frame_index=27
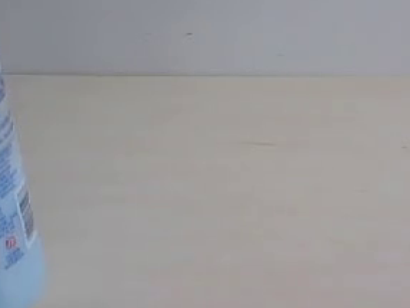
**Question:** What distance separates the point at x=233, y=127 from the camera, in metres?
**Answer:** 0.565 m

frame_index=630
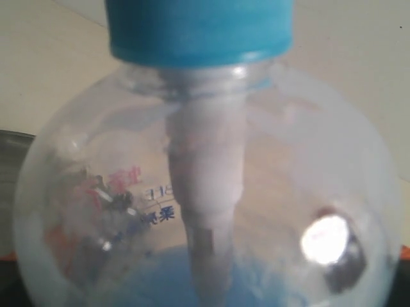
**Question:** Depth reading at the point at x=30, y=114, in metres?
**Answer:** 0.325 m

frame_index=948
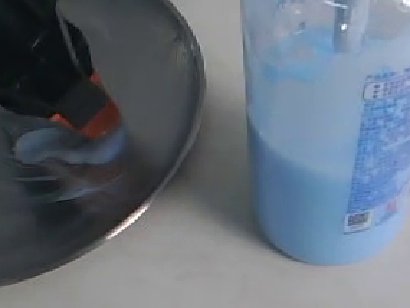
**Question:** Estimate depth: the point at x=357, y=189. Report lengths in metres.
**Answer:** 0.300 m

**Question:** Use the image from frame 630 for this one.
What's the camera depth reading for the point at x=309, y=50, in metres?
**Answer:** 0.392 m

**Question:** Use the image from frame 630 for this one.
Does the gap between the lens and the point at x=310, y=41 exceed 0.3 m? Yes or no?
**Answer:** yes

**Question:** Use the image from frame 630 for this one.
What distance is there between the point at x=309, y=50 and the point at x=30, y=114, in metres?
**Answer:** 0.325 m

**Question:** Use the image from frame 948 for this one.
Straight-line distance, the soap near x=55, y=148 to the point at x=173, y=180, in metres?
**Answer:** 0.071 m

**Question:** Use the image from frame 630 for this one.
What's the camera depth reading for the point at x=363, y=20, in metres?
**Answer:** 0.353 m

